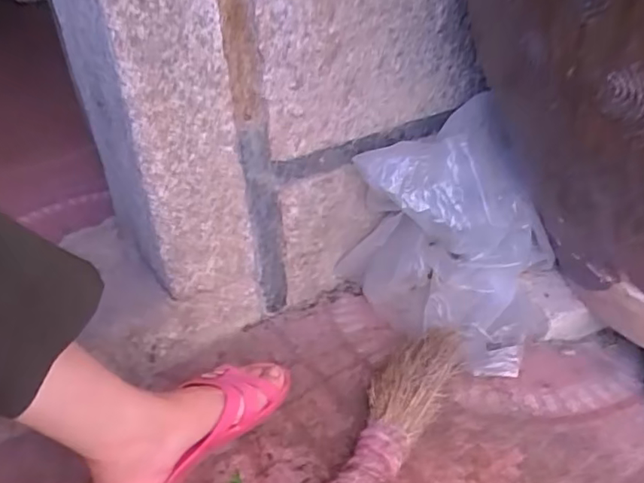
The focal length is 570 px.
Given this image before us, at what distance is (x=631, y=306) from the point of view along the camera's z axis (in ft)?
1.80

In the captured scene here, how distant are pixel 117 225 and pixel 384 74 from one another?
0.41 metres

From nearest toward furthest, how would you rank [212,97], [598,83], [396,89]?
[598,83] → [212,97] → [396,89]

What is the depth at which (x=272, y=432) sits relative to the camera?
577 millimetres

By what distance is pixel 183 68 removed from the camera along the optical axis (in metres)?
0.52

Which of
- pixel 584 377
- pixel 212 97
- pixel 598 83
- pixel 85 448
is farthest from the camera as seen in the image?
pixel 584 377

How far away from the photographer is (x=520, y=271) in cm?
67.6

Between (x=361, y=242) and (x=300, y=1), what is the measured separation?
311mm

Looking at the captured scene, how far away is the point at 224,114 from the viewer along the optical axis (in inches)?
22.24

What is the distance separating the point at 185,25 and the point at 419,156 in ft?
0.96

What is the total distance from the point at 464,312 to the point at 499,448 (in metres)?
0.17

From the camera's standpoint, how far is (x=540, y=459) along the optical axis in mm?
537

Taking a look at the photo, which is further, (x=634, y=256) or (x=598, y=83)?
(x=634, y=256)

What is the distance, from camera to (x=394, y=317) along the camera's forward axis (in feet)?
2.29

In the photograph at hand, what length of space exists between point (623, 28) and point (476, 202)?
1.023 feet

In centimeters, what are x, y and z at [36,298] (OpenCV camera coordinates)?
(-17.3, 3.4, 34.4)

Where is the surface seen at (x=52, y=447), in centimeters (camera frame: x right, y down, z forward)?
(-28.5, 21.7, 59.8)

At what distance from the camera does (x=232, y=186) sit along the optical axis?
1.995 ft

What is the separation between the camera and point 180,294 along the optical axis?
2.081 feet

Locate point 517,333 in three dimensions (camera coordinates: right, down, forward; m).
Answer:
(0.222, 0.105, 0.645)

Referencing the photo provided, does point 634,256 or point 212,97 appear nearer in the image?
point 634,256

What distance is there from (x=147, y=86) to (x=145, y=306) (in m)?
0.26

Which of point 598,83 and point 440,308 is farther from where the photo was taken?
point 440,308
